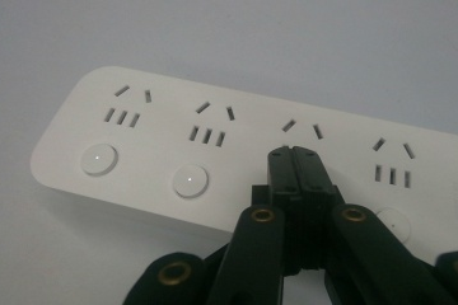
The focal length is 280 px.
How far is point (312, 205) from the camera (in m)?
0.07
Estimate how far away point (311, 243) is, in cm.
7.6
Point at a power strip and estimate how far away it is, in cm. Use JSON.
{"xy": [157, 142], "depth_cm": 12.4}
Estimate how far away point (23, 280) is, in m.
0.13
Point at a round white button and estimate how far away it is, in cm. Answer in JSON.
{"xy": [101, 155], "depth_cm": 11.9}
